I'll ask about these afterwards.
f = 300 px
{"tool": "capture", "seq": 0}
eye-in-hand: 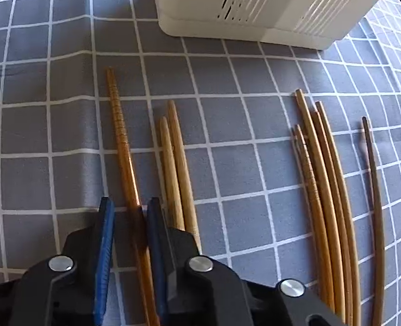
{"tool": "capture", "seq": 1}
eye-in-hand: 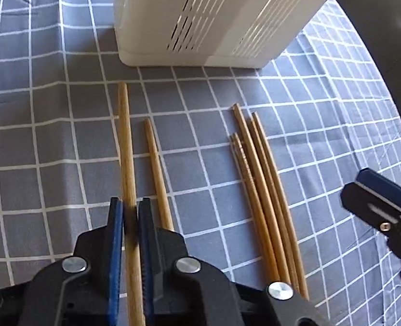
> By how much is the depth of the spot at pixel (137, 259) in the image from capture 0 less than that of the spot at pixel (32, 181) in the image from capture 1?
3 centimeters
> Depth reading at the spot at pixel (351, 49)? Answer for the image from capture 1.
34 centimeters
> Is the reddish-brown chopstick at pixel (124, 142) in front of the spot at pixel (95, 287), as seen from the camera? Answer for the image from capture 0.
no
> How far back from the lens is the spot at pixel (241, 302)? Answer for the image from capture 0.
7 centimeters
